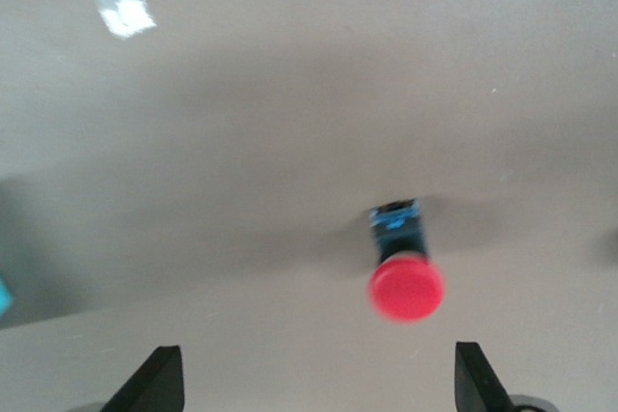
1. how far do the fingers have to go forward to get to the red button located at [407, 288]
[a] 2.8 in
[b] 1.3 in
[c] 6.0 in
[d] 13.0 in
[a]
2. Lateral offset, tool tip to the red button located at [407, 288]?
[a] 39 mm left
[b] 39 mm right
[b]
